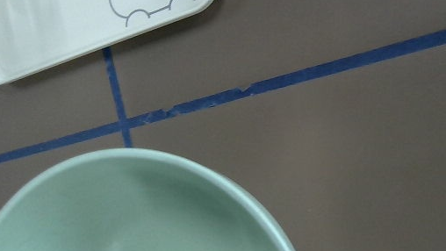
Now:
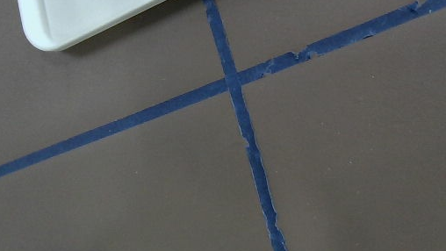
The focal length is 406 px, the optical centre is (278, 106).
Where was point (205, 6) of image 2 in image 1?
[106, 65]
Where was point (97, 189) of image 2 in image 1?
hidden
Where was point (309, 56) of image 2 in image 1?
[174, 114]
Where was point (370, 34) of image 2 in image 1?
[213, 105]
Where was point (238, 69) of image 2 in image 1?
[127, 116]
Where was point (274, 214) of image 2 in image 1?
hidden
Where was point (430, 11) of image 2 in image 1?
[251, 94]
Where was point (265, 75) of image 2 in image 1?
[145, 123]
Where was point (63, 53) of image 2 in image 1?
[9, 85]
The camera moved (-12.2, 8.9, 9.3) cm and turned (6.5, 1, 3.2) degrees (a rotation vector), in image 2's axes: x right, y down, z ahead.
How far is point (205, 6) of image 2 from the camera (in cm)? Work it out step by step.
Match in image 1: (106, 65)
Lens distortion: small
With the camera's turn undone = (106, 65) rotated by (-6.5, -1, -3.2) degrees = (97, 121)
Parallax in y = 121 − 6 = 115 px
Pixels from centre = 121 − 106 = 15 px
Depth = (focal length × move down − pixels from centre × move ahead) ÷ parallax = (406 × 8.9 − 15 × 9.3) ÷ 115 = (3613.4 − 139.5) ÷ 115 = 3473.9 ÷ 115 = 30.2 cm
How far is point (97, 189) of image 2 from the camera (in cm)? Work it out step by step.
Match in image 1: hidden, so can't triangulate
Depth ≈ 33.2 cm
